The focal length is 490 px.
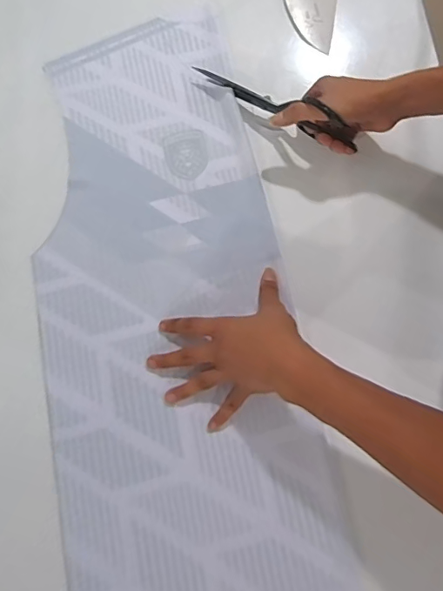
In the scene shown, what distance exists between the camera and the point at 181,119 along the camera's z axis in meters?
0.594

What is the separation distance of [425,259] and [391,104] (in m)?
0.193

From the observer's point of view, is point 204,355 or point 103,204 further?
point 103,204

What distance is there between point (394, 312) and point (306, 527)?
235 mm

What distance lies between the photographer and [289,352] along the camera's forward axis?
44.2 centimetres

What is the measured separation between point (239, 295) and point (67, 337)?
0.625 ft

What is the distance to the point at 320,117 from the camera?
49.0cm

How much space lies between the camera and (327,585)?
1.796 feet

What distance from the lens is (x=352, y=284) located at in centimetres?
56.2

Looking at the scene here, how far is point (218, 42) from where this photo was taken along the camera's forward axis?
23.24 inches

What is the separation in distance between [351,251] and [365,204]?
5.9cm

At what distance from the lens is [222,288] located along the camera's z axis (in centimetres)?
57.1

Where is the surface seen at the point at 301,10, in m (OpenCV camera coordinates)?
(0.105, -0.384, 0.584)

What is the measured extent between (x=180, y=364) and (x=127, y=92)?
0.339m

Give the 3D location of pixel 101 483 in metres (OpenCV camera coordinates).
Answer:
(-0.115, 0.177, 0.570)

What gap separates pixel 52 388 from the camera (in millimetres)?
585

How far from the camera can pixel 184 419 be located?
0.569 meters

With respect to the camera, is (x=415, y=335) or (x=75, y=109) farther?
(x=75, y=109)

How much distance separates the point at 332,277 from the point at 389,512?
246 millimetres

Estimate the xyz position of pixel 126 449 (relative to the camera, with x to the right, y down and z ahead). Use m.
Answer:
(-0.092, 0.148, 0.573)
